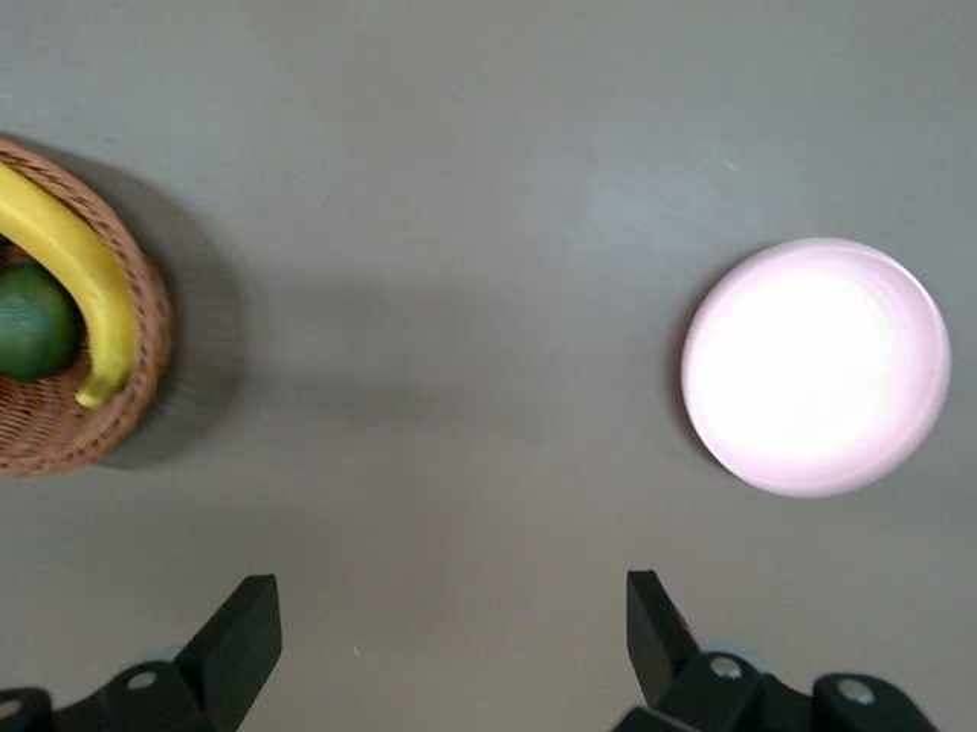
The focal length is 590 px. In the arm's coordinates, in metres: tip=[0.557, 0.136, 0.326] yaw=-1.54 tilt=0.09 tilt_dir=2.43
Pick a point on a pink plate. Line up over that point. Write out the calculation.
Pink plate: at (815, 359)
Spot straight below the gripper: (500, 368)
Error right in the picture ≈ 0.248 m
Error up in the picture ≈ 0.008 m
Picture right, in the arm's axes = (cos(yaw), sin(yaw)) = (cos(-1.54), sin(-1.54)) = (0.031, -1.000)
Picture up, in the arm's axes = (-sin(yaw), cos(yaw)) = (1.000, 0.031)
Move = error right × picture right + error up × picture up = 0.248 × (0.031, -1.000) + 0.008 × (1.000, 0.031) = (0.016, -0.248) m
New position = tip + move = (0.557, 0.136) + (0.016, -0.248) = (0.573, -0.112) m
Length of the move = √(0.016² + (-0.248)²) = 0.249 m
Lined up before moving (within 0.02 m)? 0.249 ≥ 0.02, so no
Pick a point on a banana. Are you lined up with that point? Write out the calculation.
Banana: at (38, 221)
Spot straight below the gripper: (500, 368)
Error right in the picture ≈ -0.312 m
Error up in the picture ≈ 0.118 m
Picture right, in the arm's axes = (cos(yaw), sin(yaw)) = (cos(-1.54), sin(-1.54)) = (0.031, -1.000)
Picture up, in the arm's axes = (-sin(yaw), cos(yaw)) = (1.000, 0.031)
Move = error right × picture right + error up × picture up = -0.312 × (0.031, -1.000) + 0.118 × (1.000, 0.031) = (0.108, 0.316) m
New position = tip + move = (0.557, 0.136) + (0.108, 0.316) = (0.665, 0.452) m
Length of the move = √(0.108² + 0.316²) = 0.334 m
Lined up (within 0.02 m)? 0.334 ≥ 0.02, so no
